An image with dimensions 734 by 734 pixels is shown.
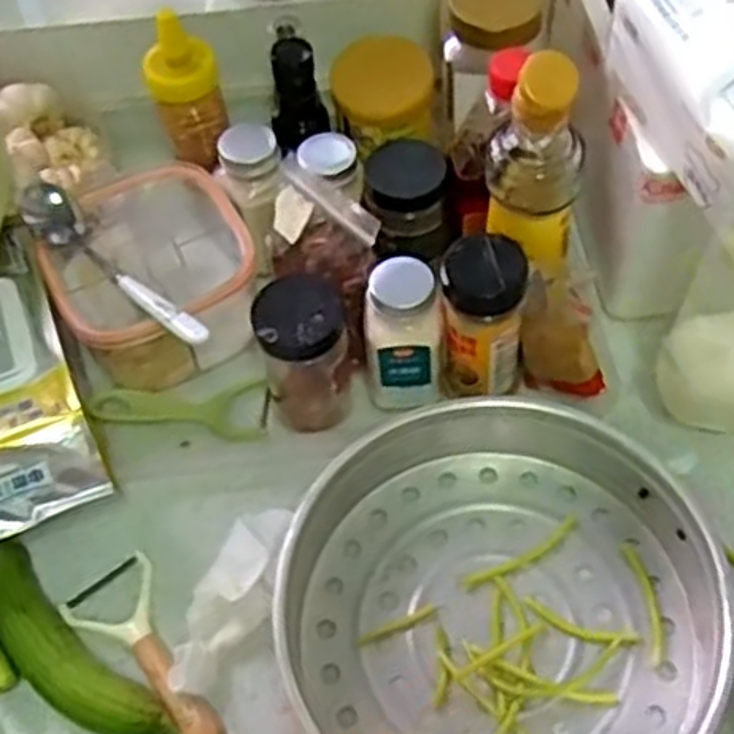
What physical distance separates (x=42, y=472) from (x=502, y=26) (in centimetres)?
41.1

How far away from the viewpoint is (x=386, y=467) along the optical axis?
2.215 ft

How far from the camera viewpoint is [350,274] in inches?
25.87

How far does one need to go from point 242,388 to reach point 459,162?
0.747 feet

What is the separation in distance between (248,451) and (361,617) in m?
0.143

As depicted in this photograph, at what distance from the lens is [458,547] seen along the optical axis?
0.643 metres

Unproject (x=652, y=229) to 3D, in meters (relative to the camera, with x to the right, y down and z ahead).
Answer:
(0.197, -0.095, 0.667)

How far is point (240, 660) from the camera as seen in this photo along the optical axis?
612 mm

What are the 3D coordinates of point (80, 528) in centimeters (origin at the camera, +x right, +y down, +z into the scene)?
(-19.3, 10.8, 67.1)

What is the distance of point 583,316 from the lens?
64.8cm

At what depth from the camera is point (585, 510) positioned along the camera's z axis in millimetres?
650

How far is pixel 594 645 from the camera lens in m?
0.596

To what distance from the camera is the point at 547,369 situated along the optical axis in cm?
66.8

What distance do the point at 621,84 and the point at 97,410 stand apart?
42.5 cm

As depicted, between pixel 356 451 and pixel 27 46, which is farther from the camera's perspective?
pixel 27 46

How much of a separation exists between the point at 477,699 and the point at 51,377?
1.063 ft

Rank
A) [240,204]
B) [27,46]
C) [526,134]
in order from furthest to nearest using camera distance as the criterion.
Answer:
[27,46] → [240,204] → [526,134]

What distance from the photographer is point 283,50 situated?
2.262 feet

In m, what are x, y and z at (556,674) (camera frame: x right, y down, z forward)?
(0.113, 0.183, 0.587)

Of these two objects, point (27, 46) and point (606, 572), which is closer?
point (606, 572)

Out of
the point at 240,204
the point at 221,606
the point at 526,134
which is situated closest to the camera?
the point at 526,134

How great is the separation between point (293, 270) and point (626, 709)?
350 mm

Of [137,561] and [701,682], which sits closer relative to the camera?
[701,682]
